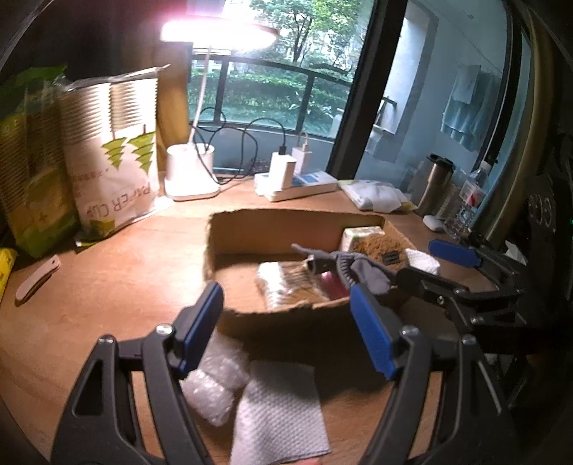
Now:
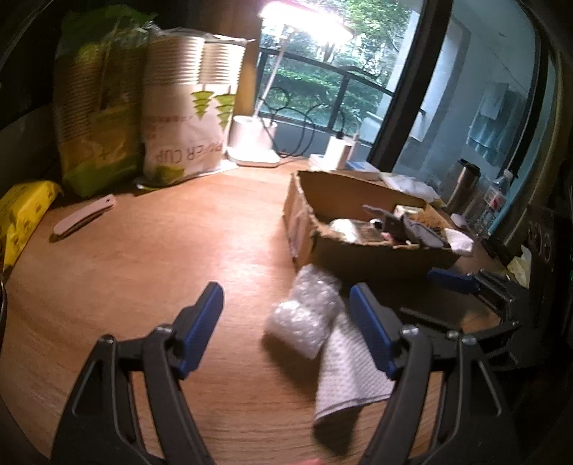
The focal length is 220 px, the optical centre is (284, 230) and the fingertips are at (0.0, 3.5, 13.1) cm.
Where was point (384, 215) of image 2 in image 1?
[315, 256]
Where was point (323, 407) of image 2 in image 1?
out of view
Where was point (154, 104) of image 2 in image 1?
[73, 164]
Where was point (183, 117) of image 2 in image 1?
[99, 171]
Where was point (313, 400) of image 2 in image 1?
[229, 459]
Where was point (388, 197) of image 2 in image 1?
[333, 221]
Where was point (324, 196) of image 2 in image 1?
[251, 234]
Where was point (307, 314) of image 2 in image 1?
[209, 386]
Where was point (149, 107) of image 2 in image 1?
[70, 167]
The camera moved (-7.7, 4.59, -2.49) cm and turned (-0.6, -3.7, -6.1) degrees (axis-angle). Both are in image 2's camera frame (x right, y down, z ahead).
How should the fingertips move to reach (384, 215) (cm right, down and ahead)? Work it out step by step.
In image 1: (315, 256)
Lens distortion: too large to triangulate
Estimated depth ≈ 23.6 cm
Right of the camera ≈ 11.7 cm
Down from the camera ≈ -1.8 cm
From the fingertips = (right, down, depth) − fingertips = (11.7, -1.8, 23.6) − (0.0, 3.5, 13.1) = (11.7, -5.3, 10.5) cm
Between the fingers? no
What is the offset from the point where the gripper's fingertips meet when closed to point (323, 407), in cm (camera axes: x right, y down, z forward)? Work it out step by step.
In image 1: out of view, so can't triangulate
Estimated depth ≈ 11.1 cm
Right of the camera ≈ 2.7 cm
Down from the camera ≈ 12.0 cm
From the fingertips = (right, down, depth) − fingertips = (2.7, 12.0, 11.1) − (0.0, 3.5, 13.1) = (2.7, 8.5, -2.0) cm
Between the fingers? no
